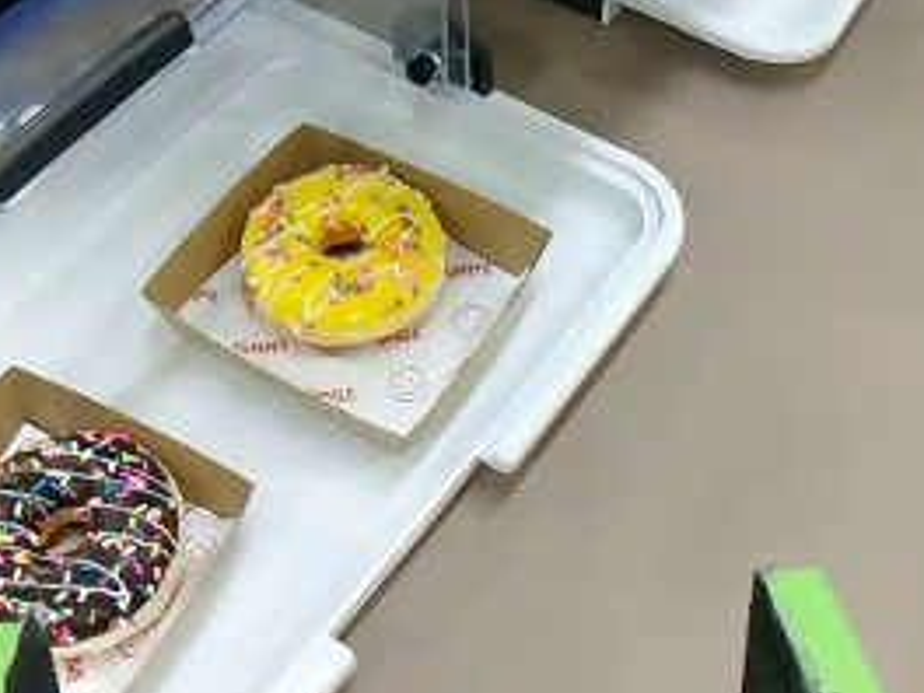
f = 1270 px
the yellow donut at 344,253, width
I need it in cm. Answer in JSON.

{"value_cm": 9.2}

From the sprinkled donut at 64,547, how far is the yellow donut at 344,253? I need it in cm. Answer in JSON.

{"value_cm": 18.8}

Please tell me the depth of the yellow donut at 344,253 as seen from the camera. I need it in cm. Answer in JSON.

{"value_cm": 57.8}

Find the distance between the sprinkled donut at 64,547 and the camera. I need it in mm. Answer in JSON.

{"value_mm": 473}

